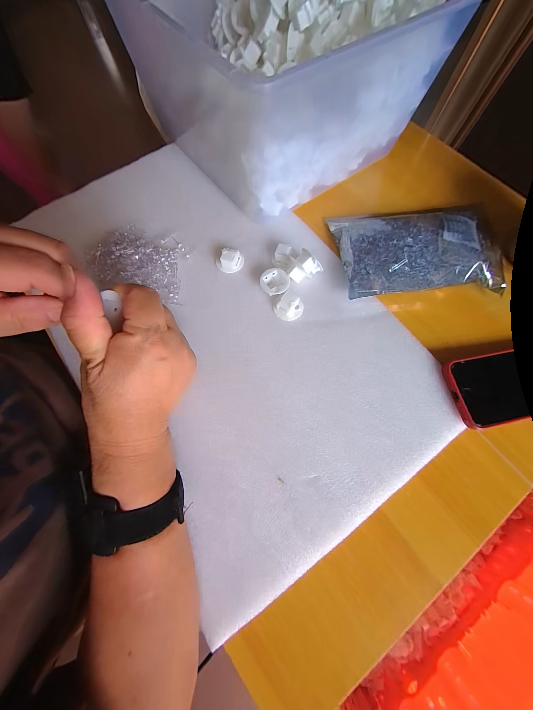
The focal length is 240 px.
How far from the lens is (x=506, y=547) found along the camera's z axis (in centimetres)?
61.7

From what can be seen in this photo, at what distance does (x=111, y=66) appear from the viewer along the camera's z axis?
1311mm

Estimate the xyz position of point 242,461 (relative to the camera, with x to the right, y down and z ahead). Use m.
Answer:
(-0.023, 0.101, 0.229)

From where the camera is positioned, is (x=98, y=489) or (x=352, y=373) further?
(x=352, y=373)

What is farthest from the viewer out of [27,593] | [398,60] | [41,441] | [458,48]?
[458,48]

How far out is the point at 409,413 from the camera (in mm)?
240

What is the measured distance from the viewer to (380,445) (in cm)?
23.1

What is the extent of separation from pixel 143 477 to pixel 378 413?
211 mm

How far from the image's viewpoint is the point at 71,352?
261 millimetres

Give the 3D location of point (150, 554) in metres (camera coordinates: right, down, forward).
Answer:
(-0.079, 0.135, 0.163)

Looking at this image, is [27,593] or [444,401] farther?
[444,401]

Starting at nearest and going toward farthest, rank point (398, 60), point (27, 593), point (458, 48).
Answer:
point (27, 593)
point (398, 60)
point (458, 48)

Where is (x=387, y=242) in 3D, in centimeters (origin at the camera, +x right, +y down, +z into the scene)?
(13.8, -12.8, 27.5)

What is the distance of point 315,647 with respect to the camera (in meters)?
0.20

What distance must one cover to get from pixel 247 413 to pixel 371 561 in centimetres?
17.3

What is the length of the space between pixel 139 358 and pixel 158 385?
0.077 ft

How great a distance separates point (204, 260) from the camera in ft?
0.95

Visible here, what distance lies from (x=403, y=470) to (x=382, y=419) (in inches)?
1.90

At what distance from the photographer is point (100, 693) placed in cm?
14.3

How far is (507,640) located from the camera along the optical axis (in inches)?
18.67

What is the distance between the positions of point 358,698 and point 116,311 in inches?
36.64

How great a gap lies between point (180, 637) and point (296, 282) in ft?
1.02

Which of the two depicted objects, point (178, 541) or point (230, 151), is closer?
point (178, 541)
